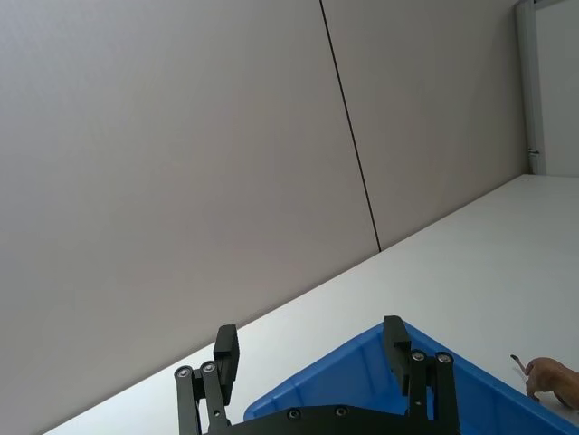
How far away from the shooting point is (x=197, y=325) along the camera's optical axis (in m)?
0.556

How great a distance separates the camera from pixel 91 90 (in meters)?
0.443

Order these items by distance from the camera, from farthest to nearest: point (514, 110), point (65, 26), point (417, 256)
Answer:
1. point (514, 110)
2. point (417, 256)
3. point (65, 26)

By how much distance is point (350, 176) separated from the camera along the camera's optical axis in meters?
0.655

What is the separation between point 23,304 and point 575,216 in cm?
88.7

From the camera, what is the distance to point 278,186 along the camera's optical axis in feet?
1.928

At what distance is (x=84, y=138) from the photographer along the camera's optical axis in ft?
1.465

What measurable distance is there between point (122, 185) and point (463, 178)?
2.331 feet

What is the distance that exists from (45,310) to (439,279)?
556 mm

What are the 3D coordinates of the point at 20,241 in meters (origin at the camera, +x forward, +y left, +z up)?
(0.427, 0.325, -0.027)

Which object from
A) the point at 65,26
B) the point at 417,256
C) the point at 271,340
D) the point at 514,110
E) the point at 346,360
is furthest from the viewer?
the point at 514,110

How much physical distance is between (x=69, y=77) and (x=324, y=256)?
0.470 metres

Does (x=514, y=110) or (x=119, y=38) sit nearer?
(x=119, y=38)

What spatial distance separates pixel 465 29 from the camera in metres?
0.736

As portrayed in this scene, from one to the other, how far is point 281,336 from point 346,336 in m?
0.099

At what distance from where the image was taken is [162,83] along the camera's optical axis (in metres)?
0.480

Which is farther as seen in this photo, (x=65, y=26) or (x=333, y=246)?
(x=333, y=246)

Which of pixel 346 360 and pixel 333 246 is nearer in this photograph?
pixel 346 360

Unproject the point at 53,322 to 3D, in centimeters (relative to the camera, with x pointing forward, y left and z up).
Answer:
(45.9, 30.6, -13.4)

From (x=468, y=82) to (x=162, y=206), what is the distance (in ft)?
2.248

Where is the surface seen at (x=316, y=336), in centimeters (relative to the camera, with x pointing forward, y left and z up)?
(49.8, -3.9, -16.4)

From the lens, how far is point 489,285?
50.7 cm

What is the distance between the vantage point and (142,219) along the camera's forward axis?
49.4cm
